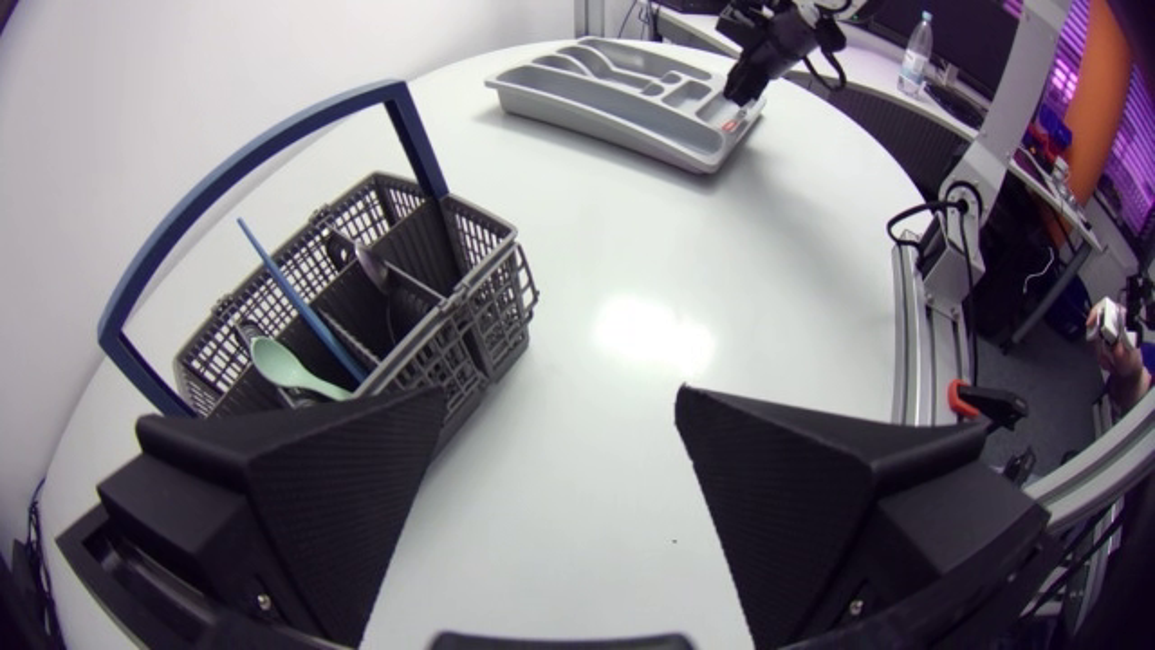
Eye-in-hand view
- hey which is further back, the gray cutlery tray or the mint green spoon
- The gray cutlery tray.
